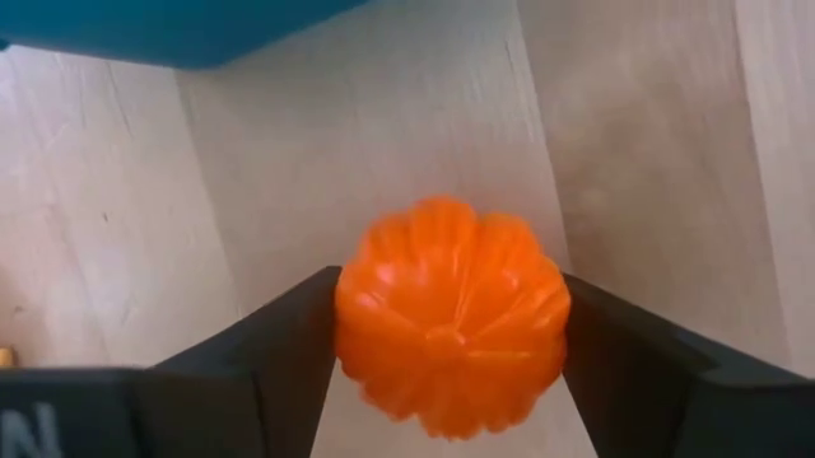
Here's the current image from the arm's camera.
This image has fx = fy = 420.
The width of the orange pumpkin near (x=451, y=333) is 50 mm.
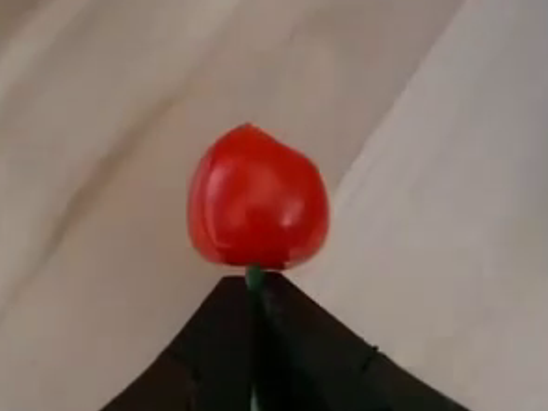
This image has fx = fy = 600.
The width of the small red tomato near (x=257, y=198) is 25 mm.
